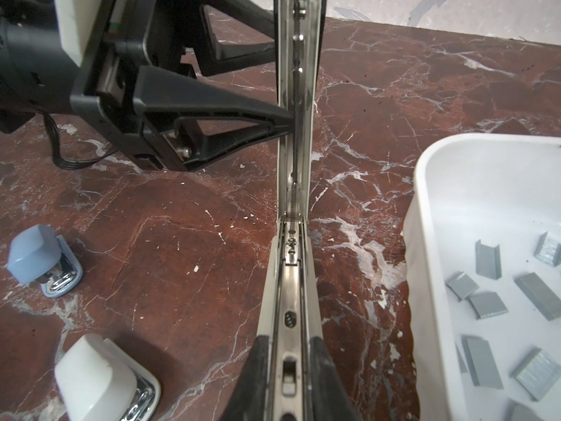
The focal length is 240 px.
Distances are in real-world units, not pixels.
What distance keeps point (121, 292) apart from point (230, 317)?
93 millimetres

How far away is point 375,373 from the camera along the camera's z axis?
0.477ft

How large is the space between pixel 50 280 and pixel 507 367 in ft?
1.05

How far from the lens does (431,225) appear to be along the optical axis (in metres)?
0.12

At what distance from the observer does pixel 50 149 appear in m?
0.31

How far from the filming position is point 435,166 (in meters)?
0.17

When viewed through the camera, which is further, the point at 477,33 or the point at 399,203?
the point at 477,33

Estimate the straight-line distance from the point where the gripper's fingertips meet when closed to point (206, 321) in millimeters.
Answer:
99

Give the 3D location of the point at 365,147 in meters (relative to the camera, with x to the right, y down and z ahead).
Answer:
(0.095, -0.065, 0.261)

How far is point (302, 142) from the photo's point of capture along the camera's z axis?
14.5cm

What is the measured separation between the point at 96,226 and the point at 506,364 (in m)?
0.33

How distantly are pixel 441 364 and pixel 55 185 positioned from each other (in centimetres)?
37.2

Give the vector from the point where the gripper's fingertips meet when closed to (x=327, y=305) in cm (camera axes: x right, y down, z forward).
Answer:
(3.3, 1.4, 7.7)

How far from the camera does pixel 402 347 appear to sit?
5.98 inches

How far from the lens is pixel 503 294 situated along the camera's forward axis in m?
0.16

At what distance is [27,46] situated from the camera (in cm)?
11.8

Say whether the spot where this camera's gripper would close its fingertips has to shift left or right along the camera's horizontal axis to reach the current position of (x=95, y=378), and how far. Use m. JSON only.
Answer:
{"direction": "left", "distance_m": 0.098}

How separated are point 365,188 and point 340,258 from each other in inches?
3.02

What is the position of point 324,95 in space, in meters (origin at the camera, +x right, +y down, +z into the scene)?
(0.060, -0.148, 0.326)

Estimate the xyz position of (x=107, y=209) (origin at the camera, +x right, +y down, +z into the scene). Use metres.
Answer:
(-0.174, -0.001, 0.243)

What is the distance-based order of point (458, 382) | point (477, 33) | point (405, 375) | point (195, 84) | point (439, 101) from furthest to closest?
point (477, 33) → point (439, 101) → point (405, 375) → point (195, 84) → point (458, 382)

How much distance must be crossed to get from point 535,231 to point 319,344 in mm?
221

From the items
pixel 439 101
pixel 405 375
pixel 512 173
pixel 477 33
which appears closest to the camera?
pixel 405 375

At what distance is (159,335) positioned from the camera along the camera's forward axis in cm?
17.1

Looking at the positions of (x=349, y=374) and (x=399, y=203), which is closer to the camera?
(x=349, y=374)

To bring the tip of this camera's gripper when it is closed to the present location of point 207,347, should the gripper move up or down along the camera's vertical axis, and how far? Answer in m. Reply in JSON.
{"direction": "down", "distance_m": 0.037}

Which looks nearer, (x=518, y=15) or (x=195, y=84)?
(x=195, y=84)
